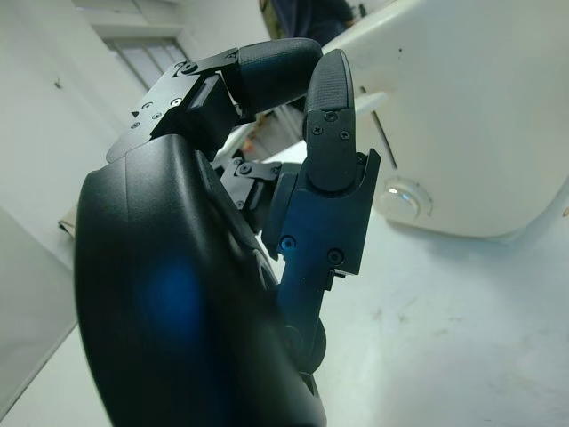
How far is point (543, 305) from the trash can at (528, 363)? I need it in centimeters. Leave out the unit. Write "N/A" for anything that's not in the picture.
N/A

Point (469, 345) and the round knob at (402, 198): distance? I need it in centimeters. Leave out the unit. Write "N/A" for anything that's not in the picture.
9.8

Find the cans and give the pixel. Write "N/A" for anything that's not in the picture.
N/A

